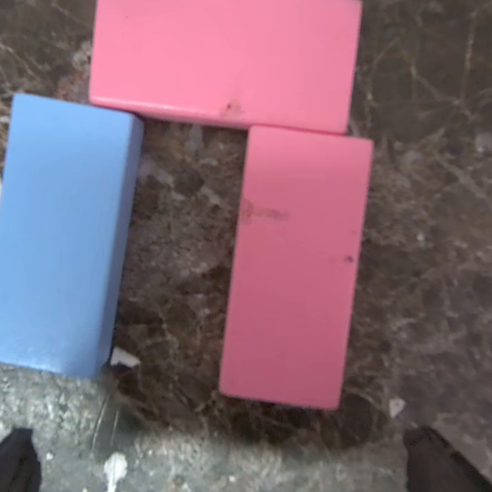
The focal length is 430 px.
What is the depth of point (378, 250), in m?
0.115
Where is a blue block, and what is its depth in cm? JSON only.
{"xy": [61, 235], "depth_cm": 10.2}
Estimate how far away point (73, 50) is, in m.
0.114
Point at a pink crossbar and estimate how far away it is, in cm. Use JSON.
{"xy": [224, 50], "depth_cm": 9.9}
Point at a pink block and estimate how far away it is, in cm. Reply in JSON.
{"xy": [295, 269], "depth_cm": 10.1}
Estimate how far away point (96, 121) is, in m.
0.100
